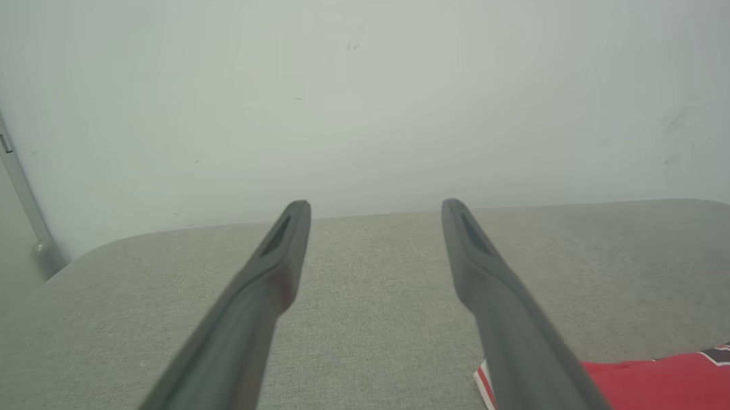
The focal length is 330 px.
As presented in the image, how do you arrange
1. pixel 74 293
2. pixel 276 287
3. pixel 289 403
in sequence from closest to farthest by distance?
pixel 276 287, pixel 289 403, pixel 74 293

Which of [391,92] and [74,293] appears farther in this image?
[391,92]

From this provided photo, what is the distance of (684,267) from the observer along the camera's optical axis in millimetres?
361

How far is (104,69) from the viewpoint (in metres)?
0.596

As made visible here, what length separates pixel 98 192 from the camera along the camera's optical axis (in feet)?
2.305

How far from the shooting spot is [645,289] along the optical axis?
33.2cm

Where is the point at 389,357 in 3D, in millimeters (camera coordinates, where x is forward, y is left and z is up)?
(281, -21, -126)

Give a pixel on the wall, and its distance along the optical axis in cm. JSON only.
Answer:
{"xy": [362, 54], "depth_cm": 59.9}

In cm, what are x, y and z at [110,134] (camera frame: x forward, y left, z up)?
(65.0, 48.2, 13.4)

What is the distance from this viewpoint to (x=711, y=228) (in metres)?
0.449

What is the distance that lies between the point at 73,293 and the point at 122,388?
0.608 feet

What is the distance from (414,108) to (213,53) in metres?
0.376

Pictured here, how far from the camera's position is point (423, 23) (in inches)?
22.83

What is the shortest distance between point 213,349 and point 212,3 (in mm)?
657

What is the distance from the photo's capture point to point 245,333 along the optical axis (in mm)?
69

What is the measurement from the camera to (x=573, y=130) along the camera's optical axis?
678 mm

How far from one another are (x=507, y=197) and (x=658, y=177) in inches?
15.22

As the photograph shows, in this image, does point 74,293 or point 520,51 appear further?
point 520,51
